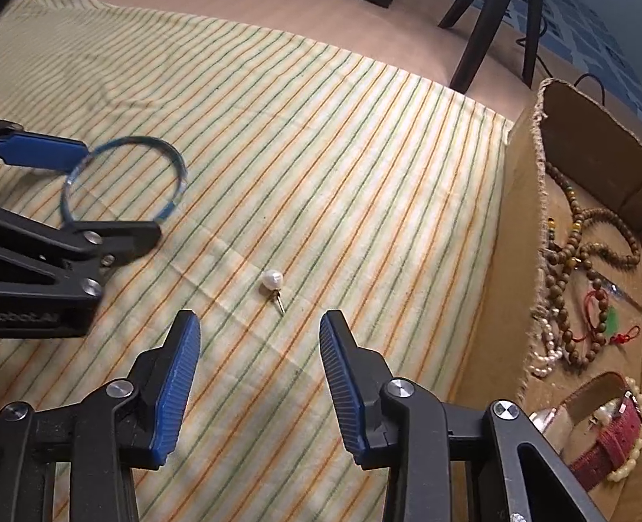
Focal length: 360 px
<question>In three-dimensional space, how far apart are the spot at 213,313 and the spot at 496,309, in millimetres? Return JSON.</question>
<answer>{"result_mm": 120}</answer>
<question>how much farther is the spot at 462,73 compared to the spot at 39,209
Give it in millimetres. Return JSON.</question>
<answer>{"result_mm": 110}</answer>
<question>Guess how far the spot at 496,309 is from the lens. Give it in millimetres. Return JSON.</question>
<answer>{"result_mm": 143}</answer>
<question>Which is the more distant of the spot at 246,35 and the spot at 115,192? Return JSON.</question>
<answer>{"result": "spot at 246,35"}</answer>
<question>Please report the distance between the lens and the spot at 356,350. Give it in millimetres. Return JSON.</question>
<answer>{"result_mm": 104}</answer>
